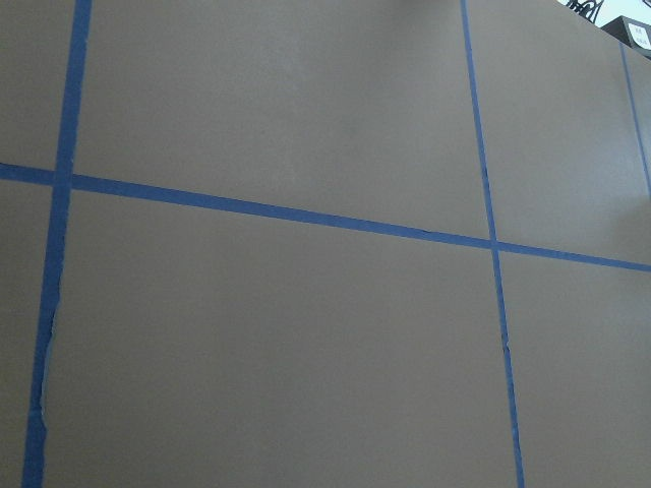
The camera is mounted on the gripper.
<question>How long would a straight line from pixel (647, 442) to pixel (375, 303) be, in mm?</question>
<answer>~436 millimeters</answer>
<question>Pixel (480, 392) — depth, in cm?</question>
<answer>~43.9 centimeters</answer>
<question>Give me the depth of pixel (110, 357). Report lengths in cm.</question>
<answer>~28.2 centimeters</answer>
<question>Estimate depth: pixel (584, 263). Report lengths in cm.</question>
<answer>~58.3 centimeters</answer>
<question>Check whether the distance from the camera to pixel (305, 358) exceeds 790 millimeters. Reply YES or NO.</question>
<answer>NO</answer>
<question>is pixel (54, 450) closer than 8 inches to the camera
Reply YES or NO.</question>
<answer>NO</answer>
